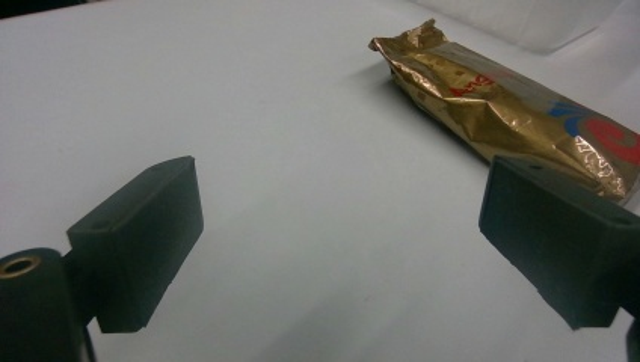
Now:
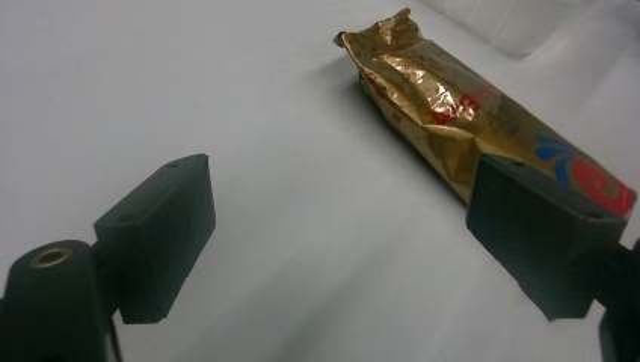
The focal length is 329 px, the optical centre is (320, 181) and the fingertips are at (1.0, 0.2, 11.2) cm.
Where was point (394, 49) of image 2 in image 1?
[420, 49]
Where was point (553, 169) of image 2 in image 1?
[562, 124]
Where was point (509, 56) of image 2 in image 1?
[536, 53]
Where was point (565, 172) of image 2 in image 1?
[575, 127]
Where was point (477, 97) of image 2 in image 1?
[492, 76]
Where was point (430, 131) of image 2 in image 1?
[450, 102]
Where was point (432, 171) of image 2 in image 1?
[454, 137]
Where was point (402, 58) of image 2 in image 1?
[426, 54]
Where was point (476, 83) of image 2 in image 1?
[493, 67]
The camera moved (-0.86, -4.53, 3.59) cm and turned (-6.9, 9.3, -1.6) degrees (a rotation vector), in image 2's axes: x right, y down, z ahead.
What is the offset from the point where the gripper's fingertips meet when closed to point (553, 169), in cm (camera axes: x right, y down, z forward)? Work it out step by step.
Match in image 1: (562, 124)
Lens distortion: small
Without the rotation = (562, 124) rotated by (6.9, -9.3, 1.6) degrees = (495, 95)
Disparity in y = 95 - 169 = -74 px
Pixels from centre = 95 - 181 = -86 px
Depth = (focal length · move down - pixels from centre · move ahead) / disparity = (329 · (-4.53) - (-86) · 3.59) / (-74) = (-1490.37 - (-308.74)) / (-74) = -1181.63 / (-74) = 16.0 cm
Right of the camera = (x - centre x) · depth / focal length = (553 - 320) · 16.0 / 329 = 11.3 cm
Down from the camera = (y - centre y) · depth / focal length = (169 - 181) · 16.0 / 329 = -0.6 cm
Offset = (right, down, depth) - fingertips = (11.3, -0.6, 16.0) - (1.0, 0.2, 11.2) = (10.3, -0.8, 4.8) cm
Between the fingers? no
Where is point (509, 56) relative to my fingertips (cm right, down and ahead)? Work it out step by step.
Match in image 1: (536, 53)
Lens distortion: small
Without the rotation = (536, 53) rotated by (6.9, -9.3, 1.6) degrees = (479, 24)
Disparity in y = 24 - 56 = -32 px
Pixels from centre = 24 - 181 = -157 px
Depth = (focal length · move down - pixels from centre · move ahead) / disparity = (329 · (-4.53) - (-157) · 3.59) / (-32) = (-1490.37 - (-563.63)) / (-32) = -926.74 / (-32) = 29.0 cm
Right of the camera ≈ 16.9 cm
Down from the camera ≈ -11.1 cm
Offset = (right, down, depth) - fingertips = (16.9, -11.1, 29.0) - (1.0, 0.2, 11.2) = (15.9, -11.3, 17.8) cm
Between the fingers? no
